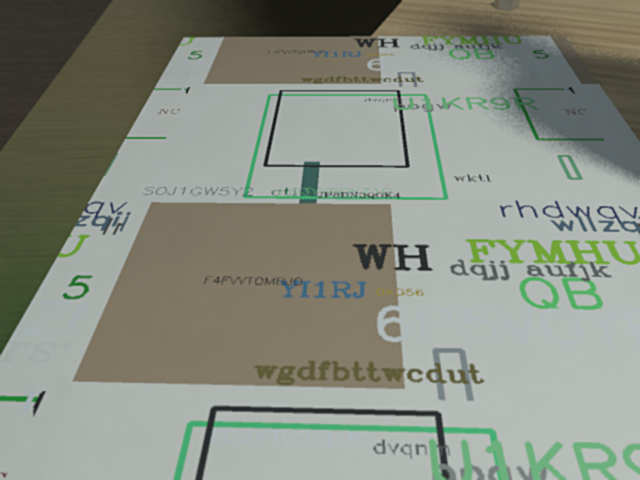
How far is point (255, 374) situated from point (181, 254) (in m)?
0.057

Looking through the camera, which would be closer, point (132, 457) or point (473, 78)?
point (132, 457)

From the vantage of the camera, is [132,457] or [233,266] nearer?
[132,457]

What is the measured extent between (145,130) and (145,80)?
54 mm

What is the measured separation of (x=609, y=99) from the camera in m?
0.280

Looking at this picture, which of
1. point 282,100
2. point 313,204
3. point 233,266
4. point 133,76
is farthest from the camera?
point 133,76

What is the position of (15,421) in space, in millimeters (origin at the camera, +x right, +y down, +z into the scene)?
(-74, 44, 153)

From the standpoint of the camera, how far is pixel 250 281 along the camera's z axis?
7.51 inches

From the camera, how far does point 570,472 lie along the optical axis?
0.139m

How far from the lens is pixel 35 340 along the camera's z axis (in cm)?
17.3

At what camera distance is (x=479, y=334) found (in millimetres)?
172

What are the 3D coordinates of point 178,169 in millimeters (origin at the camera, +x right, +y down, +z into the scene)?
(-55, -27, 242)

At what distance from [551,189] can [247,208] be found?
11.0 centimetres

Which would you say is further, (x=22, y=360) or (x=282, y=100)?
(x=282, y=100)

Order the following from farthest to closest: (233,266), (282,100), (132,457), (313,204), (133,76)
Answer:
(133,76) > (282,100) > (313,204) > (233,266) > (132,457)

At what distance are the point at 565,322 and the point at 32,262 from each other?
0.538 feet

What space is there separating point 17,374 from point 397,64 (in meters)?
0.229

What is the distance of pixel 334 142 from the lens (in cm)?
25.5

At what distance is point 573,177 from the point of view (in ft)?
0.760

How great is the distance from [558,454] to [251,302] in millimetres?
90

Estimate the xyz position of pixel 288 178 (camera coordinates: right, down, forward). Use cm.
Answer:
(-1.2, -2.3, 23.5)

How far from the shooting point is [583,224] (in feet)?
0.687

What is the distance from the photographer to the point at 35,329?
0.580 ft
